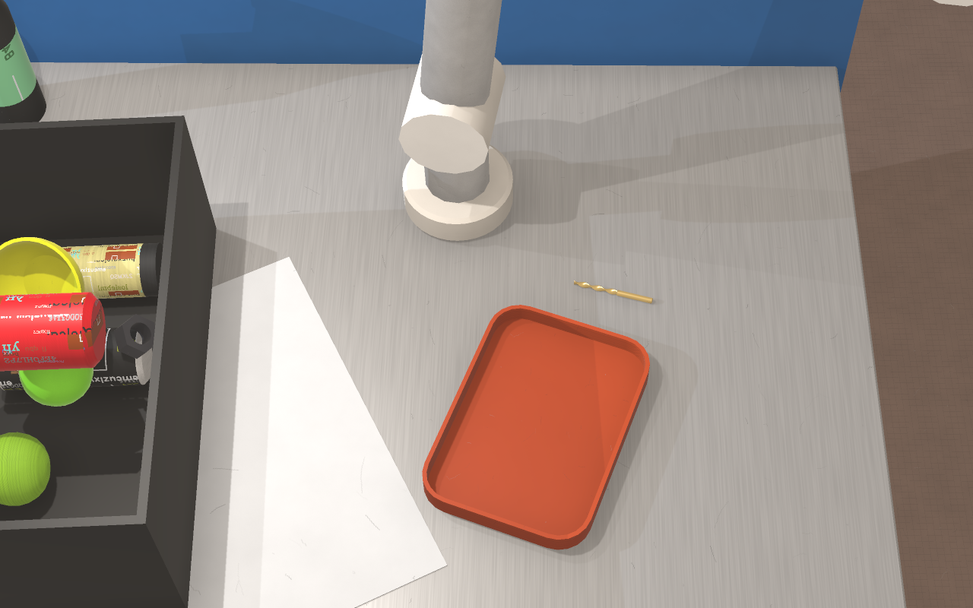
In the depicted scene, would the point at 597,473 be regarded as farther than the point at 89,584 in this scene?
Yes

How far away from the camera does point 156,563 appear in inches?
47.99

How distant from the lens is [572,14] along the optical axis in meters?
1.57

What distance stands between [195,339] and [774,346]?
53.0 cm

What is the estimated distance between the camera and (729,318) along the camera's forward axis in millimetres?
1451

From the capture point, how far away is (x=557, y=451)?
1373 millimetres

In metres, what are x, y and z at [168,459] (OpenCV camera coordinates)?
(-0.257, 0.126, 1.250)

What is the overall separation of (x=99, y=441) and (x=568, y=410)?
1.390 ft

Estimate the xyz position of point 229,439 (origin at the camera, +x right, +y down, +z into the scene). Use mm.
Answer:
(-232, 122, 1391)

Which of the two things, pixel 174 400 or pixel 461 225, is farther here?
pixel 461 225

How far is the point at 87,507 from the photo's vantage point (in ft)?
4.44

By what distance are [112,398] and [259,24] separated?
1.408ft

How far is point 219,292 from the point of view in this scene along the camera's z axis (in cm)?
147.9

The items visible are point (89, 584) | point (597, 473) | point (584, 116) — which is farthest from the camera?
point (584, 116)

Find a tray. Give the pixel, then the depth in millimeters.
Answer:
[537,426], 1388 millimeters

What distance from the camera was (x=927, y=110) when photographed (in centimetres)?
237.7

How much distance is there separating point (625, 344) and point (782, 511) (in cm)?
20.8

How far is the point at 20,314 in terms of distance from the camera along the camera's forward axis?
1252 mm
